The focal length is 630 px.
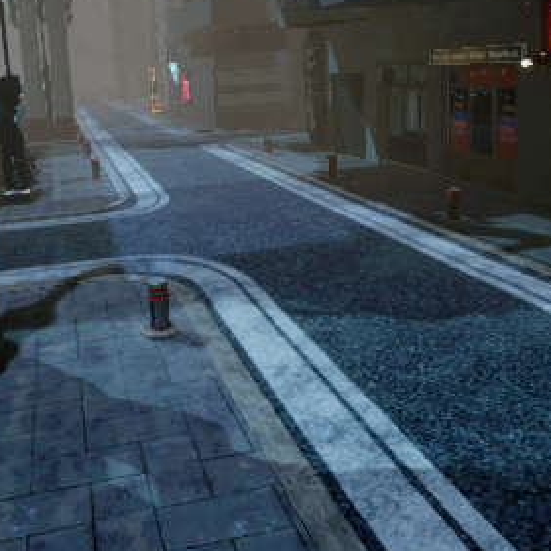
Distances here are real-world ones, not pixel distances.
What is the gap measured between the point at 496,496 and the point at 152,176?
1432 cm

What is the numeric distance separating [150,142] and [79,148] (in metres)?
2.95

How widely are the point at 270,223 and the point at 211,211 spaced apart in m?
1.67

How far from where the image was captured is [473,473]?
497cm

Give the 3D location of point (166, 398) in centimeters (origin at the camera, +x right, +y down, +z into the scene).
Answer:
(-102, 106, 592)

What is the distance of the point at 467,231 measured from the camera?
10.8m

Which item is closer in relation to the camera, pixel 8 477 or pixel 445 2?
pixel 8 477

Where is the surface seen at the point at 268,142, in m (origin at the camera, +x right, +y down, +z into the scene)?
(-0.27, -4.41, 20.22)

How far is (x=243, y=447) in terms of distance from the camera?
206 inches

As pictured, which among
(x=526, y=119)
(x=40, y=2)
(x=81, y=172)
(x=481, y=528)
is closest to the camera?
(x=481, y=528)

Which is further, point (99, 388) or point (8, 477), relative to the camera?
point (99, 388)

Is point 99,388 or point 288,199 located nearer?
point 99,388

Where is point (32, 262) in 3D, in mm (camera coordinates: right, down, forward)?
(-3939, -231, 9903)

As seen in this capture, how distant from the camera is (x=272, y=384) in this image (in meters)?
6.22

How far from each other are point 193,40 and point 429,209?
26.9 m

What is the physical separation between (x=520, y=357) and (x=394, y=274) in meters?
2.60

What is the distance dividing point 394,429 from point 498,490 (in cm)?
90

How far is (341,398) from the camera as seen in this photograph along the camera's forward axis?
5922 mm

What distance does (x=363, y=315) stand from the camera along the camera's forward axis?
7657 millimetres

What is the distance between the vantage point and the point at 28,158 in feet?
57.8

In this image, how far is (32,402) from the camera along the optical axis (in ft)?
19.2

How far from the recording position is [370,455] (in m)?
5.15

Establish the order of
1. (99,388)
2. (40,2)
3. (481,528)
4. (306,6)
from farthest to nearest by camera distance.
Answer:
(40,2) → (306,6) → (99,388) → (481,528)
